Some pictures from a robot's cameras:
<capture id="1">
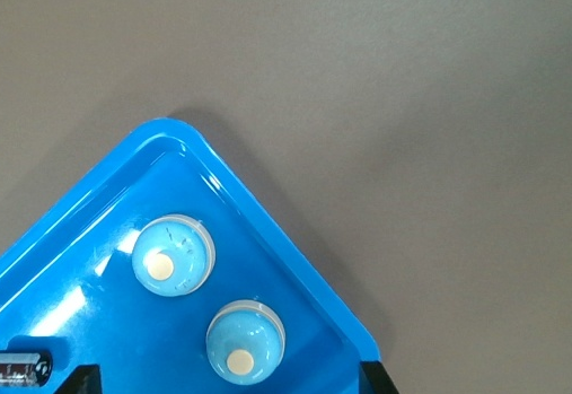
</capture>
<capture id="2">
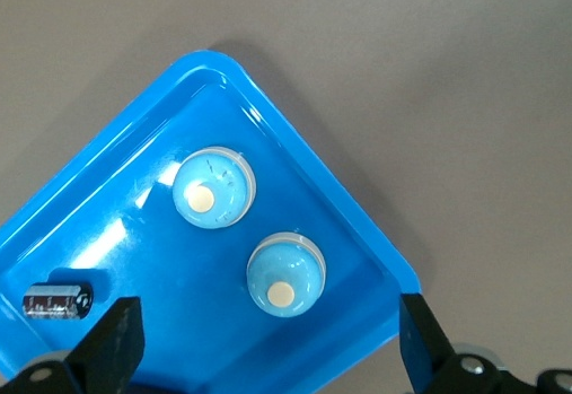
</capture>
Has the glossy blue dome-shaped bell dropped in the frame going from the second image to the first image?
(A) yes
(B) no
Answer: A
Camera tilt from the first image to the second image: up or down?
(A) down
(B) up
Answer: A
